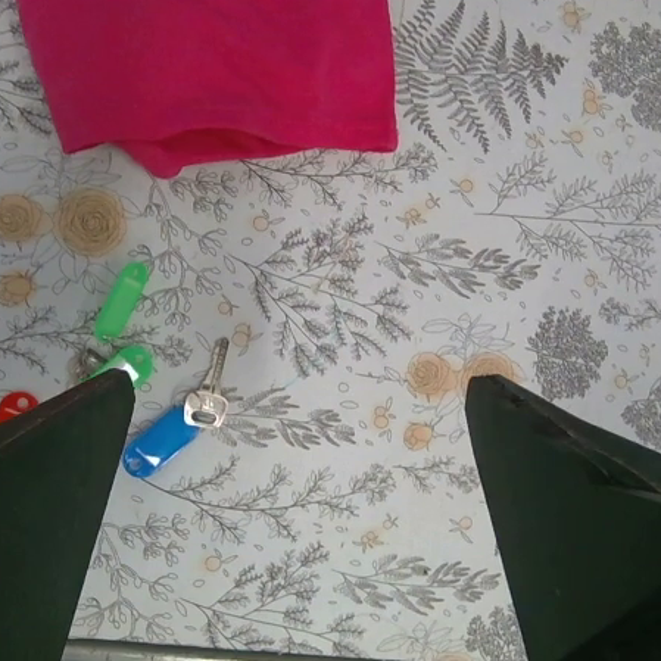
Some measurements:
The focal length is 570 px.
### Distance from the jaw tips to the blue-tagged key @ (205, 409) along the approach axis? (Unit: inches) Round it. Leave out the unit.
4

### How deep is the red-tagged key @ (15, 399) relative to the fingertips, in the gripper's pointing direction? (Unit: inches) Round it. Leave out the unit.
3

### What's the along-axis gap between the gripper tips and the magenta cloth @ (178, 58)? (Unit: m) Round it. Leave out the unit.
0.22

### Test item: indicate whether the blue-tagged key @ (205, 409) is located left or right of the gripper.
left

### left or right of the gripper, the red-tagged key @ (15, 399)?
left

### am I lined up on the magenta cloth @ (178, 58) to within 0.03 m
nope

